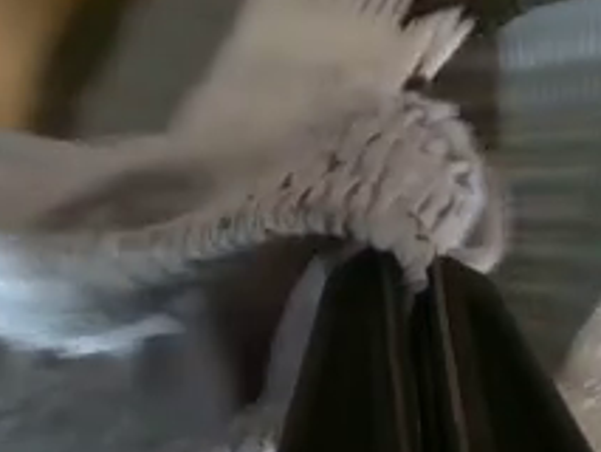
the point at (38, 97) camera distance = 65 cm
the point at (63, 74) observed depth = 66 cm
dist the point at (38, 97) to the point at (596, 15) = 38 cm
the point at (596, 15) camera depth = 62 cm
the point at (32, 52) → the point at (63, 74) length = 3 cm
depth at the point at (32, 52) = 64 cm
